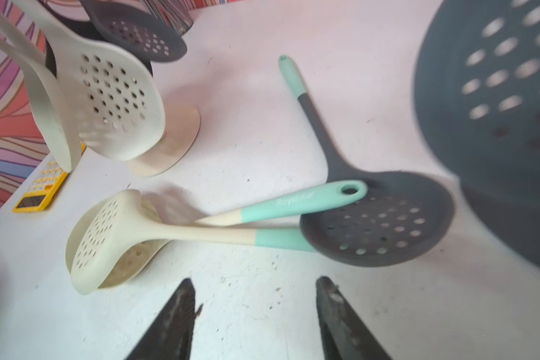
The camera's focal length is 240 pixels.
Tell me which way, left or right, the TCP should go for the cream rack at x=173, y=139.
left
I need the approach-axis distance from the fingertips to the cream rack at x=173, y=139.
about 29.3 centimeters
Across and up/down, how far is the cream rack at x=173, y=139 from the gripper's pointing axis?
13.1 centimeters left, 6.8 centimeters down
